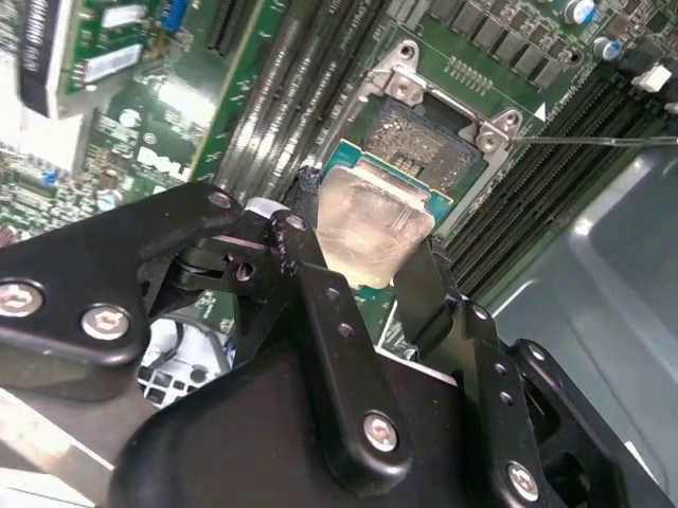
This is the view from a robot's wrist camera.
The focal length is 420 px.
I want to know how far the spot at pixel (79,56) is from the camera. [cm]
Approximately 11.1 cm.

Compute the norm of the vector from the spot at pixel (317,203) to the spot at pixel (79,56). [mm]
Somewhere around 76 mm.

